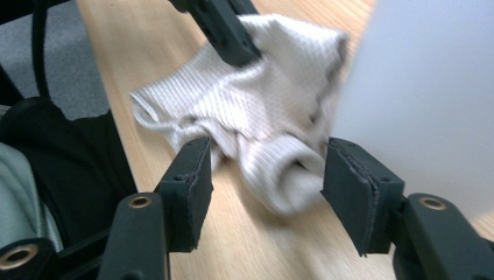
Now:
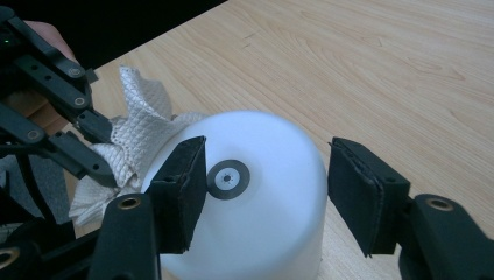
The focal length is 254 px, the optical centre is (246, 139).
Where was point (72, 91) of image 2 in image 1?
moved
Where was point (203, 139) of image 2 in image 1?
moved
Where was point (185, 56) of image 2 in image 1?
out of view
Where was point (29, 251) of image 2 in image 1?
on the gripper
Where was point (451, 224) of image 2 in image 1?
on the gripper
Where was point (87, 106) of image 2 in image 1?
moved
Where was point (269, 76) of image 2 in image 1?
out of view
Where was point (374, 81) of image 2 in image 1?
out of view
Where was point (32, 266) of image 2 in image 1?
on the gripper
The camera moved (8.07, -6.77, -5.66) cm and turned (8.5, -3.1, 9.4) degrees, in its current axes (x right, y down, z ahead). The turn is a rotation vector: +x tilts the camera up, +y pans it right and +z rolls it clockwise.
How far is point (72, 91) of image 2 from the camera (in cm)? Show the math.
In image 1: it moved, so can't triangulate
Estimated depth ≈ 14.6 cm
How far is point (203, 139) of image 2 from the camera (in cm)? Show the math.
In image 1: it moved, so can't triangulate
Estimated depth ≈ 9.4 cm
